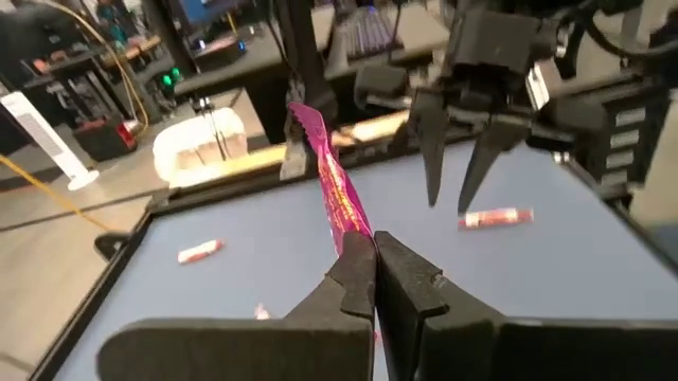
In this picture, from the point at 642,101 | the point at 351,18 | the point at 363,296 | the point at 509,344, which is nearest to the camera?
the point at 509,344

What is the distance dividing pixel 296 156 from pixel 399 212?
0.277m

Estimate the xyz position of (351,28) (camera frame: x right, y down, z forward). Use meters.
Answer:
(0.033, -0.578, 1.193)

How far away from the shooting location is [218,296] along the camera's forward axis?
473 millimetres

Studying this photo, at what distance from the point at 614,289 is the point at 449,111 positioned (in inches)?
9.71

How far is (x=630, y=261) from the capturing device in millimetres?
350

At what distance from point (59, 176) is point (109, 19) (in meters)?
1.851

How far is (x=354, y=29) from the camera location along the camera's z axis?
3.812ft

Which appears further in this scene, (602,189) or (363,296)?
(602,189)

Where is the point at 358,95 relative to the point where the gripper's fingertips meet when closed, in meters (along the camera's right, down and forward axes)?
(0.004, -0.101, 0.177)

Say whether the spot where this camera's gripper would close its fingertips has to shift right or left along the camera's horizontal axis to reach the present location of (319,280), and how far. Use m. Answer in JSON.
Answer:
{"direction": "left", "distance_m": 0.039}

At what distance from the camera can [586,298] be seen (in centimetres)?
33.4

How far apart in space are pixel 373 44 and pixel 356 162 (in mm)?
480

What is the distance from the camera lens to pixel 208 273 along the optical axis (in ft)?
1.697

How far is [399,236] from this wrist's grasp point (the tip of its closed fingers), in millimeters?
370

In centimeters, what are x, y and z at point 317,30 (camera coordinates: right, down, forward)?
(-7.7, -51.6, 107.8)

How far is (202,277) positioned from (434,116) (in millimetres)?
416

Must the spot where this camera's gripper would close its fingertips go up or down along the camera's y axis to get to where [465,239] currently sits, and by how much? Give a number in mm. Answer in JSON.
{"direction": "down", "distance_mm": 39}

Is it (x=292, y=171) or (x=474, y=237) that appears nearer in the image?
(x=474, y=237)

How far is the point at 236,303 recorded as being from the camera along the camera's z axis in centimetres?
45.5

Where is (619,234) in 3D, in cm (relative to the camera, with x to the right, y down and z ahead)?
(31.0, 4.6, 37.9)

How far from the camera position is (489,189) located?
0.492 metres

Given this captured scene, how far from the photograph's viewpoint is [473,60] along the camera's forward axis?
8.86 inches

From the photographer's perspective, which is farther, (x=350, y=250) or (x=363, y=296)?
(x=350, y=250)

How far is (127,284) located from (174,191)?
233mm

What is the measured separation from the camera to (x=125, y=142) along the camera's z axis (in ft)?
11.785

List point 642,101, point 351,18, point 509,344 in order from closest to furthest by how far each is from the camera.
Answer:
point 509,344, point 642,101, point 351,18
